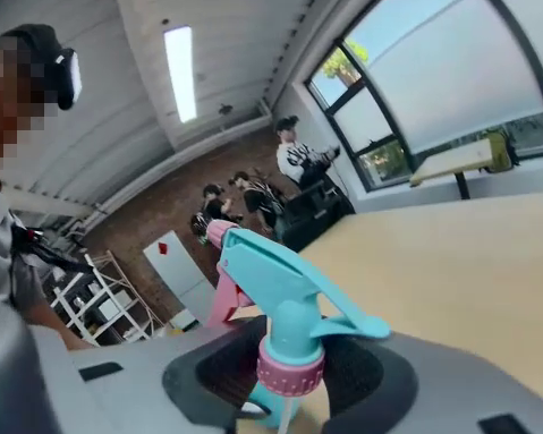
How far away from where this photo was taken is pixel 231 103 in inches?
105.38

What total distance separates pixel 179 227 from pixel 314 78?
11.139ft

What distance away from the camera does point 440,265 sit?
0.296 meters

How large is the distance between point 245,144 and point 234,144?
227mm

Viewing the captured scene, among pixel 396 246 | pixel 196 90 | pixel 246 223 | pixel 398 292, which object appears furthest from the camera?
pixel 246 223

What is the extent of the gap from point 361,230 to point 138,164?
3.448m

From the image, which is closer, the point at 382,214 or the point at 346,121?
the point at 382,214

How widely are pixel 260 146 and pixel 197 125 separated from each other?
1.285 metres

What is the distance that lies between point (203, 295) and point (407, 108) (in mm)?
3770

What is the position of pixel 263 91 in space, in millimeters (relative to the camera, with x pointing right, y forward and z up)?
(-188, 2781, 2283)

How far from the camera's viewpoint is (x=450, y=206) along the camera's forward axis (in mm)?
434

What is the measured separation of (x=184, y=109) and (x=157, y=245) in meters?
1.841

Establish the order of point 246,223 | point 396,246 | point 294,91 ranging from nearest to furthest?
point 396,246 < point 294,91 < point 246,223

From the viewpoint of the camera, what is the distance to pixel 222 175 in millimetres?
3240

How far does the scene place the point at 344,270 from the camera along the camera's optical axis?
55.7 centimetres

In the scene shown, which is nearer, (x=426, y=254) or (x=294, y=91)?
(x=426, y=254)

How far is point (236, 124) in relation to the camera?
3.224m

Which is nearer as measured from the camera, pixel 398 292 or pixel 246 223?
pixel 398 292

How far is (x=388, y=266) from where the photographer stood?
427 millimetres

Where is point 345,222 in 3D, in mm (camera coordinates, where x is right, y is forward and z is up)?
(438, 962, -30)

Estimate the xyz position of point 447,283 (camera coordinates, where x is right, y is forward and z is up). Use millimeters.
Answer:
(382, 244, -141)

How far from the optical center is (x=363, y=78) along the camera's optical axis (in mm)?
1714

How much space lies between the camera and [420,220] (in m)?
0.507
